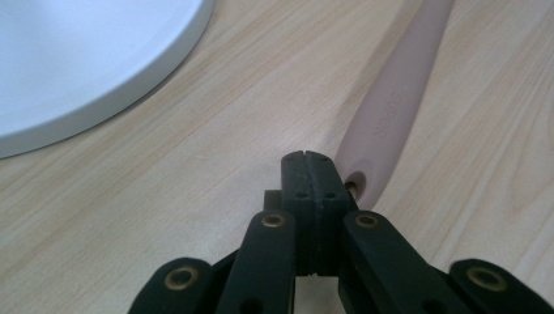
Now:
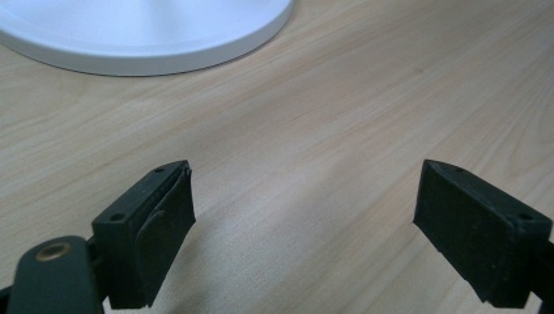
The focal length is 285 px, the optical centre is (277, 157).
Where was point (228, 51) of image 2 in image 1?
[122, 96]
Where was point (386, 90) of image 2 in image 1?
[343, 109]
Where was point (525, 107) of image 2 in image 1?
[530, 99]
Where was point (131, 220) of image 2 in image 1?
on the gripper
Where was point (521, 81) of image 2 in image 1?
[524, 58]
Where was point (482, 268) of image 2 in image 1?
on the gripper
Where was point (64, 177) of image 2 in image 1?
out of view
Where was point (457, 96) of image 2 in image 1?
[439, 98]
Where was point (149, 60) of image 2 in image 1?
[8, 137]
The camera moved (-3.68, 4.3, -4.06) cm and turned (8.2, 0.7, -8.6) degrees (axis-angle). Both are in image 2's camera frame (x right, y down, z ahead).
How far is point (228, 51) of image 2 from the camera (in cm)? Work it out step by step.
Match in image 1: (122, 96)
Lens distortion: small
With the camera's turn undone = (122, 96) rotated by (-8.2, -0.7, 8.6) degrees = (129, 115)
Disparity in x = 129 - 228 = -99 px
Pixels from centre = 129 - 277 = -148 px
Depth = (focal length * move right - pixels from centre * move ahead) / disparity = (285 * (-3.68) - (-148) * (-4.06)) / (-99) = (-1048.8 - 600.88) / (-99) = -1649.68 / (-99) = 16.7 cm
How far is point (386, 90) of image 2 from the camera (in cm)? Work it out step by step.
Match in image 1: (343, 109)
Lens distortion: small
With the camera's turn undone = (343, 109) rotated by (-8.2, -0.7, 8.6) degrees = (342, 160)
Disparity in y = 160 - 90 = 70 px
Pixels from centre = 160 - 157 = 3 px
Depth = (focal length * move down - pixels from centre * move ahead) / disparity = (285 * 4.3 - 3 * (-4.06)) / 70 = (1225.5 - (-12.18)) / 70 = 1237.68 / 70 = 17.7 cm
